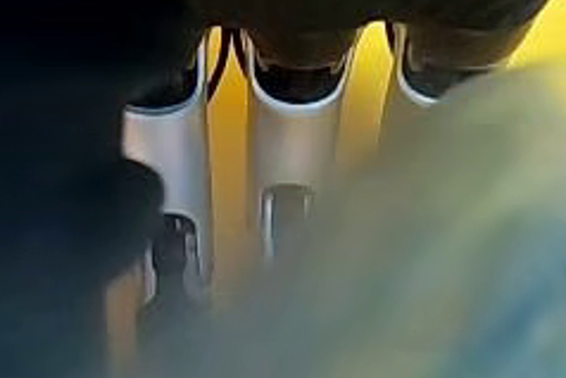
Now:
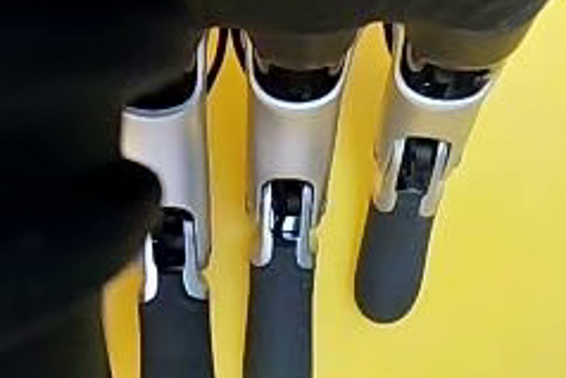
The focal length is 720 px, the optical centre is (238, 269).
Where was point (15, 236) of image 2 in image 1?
on the gripper
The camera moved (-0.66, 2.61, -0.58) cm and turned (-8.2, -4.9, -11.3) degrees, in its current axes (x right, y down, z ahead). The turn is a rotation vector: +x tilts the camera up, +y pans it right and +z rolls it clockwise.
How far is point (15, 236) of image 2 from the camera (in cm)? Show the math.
In image 1: it moves with the camera, so can't triangulate
Depth by eye ≈ 5.3 cm
